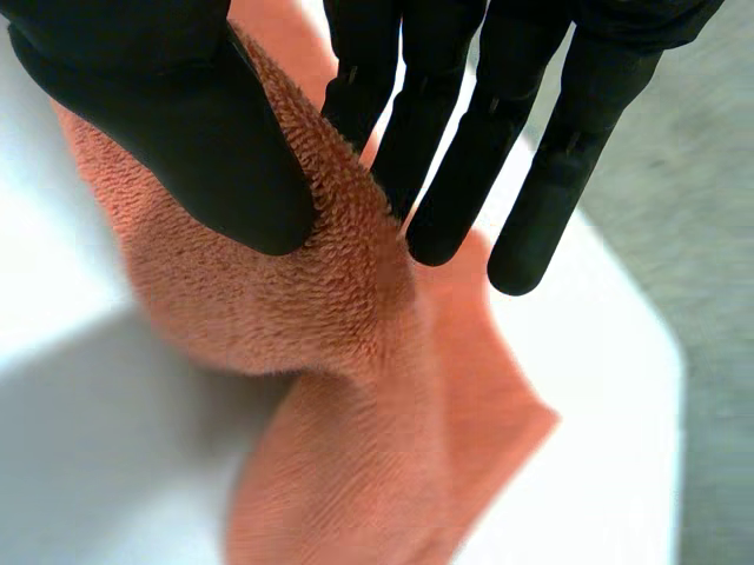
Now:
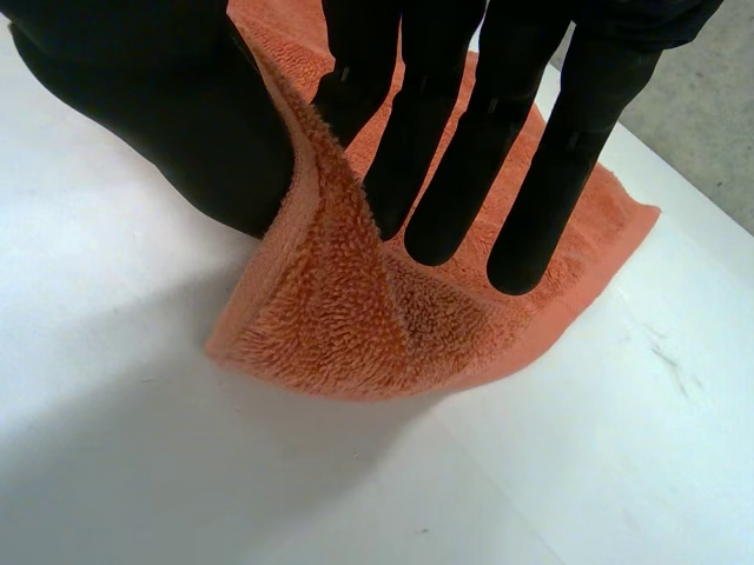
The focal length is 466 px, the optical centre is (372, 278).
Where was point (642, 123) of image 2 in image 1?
[535, 131]
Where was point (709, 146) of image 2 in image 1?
hidden
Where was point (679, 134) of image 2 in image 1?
hidden
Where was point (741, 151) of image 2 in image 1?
[606, 171]
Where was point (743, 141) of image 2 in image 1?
[609, 163]
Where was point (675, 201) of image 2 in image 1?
hidden
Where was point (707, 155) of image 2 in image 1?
hidden
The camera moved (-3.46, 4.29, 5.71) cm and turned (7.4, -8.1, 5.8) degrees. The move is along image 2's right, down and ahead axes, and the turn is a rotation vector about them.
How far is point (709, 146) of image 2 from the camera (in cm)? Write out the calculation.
Same point in image 1: hidden, so can't triangulate
Estimated depth ≈ 52.3 cm
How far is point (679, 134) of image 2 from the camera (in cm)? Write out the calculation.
Same point in image 1: hidden, so can't triangulate
Estimated depth ≈ 53.6 cm
